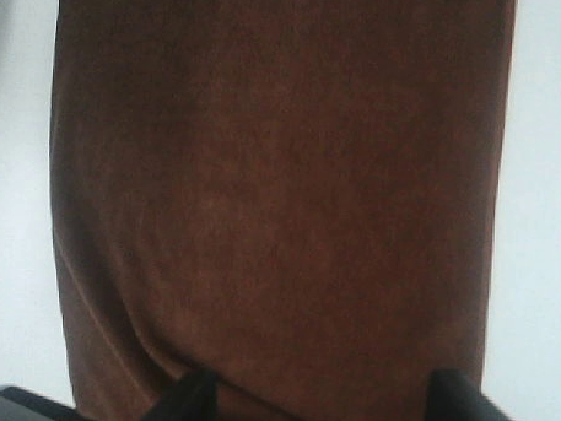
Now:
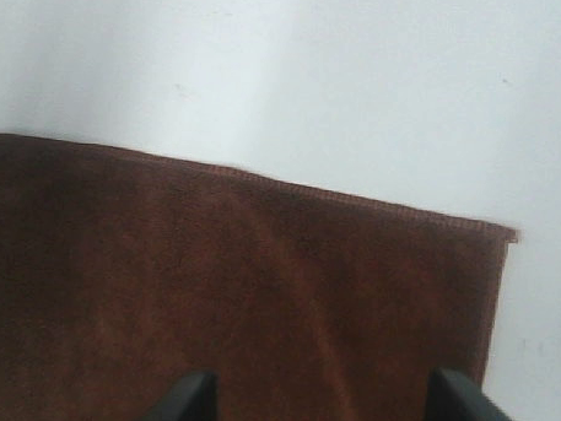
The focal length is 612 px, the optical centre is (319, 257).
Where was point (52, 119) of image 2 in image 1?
out of view
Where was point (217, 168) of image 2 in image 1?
out of view
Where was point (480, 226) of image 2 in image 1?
out of view
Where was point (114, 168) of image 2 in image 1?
out of view
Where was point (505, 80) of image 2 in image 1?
out of view
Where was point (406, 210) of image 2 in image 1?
out of view
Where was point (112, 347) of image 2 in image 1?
out of view
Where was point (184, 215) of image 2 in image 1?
out of view
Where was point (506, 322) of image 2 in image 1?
out of view
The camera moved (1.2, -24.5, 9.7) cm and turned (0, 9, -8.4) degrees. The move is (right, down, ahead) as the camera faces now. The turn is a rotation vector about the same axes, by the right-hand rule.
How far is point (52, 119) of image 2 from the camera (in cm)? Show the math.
Match in image 1: out of view, so can't triangulate
Estimated depth ≈ 28.4 cm
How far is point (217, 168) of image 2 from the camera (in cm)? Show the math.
Match in image 1: out of view, so can't triangulate
Estimated depth ≈ 26.2 cm
